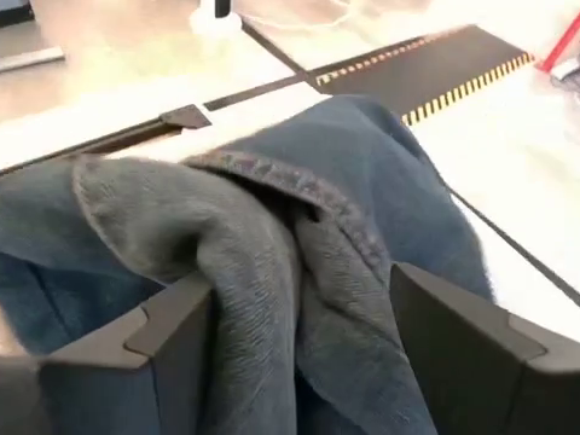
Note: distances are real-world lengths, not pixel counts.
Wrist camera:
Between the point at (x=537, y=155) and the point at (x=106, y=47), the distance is 1.985 metres.
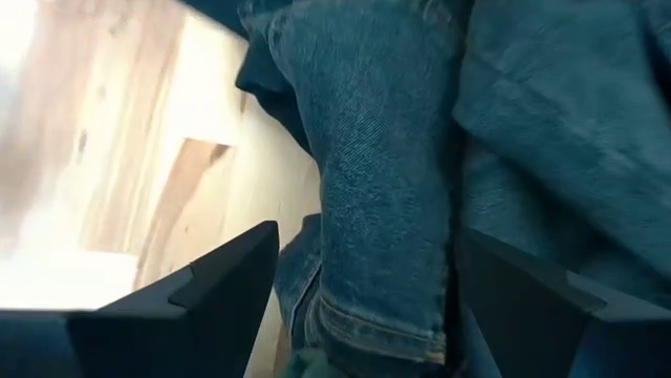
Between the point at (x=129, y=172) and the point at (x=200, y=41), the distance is 0.083 metres.
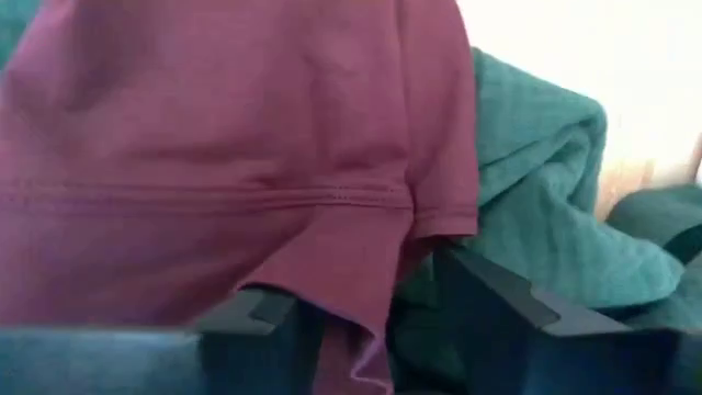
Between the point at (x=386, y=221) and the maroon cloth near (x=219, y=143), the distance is 0.047 metres.
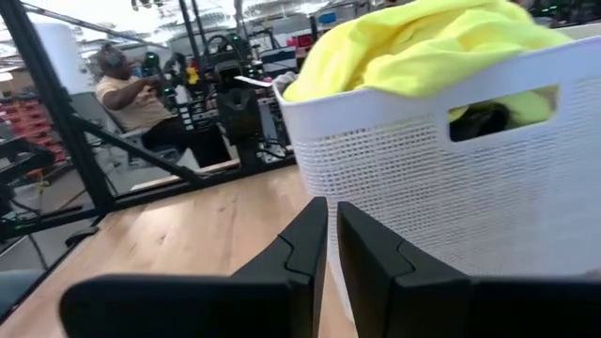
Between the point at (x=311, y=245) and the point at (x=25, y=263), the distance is 0.726 metres.
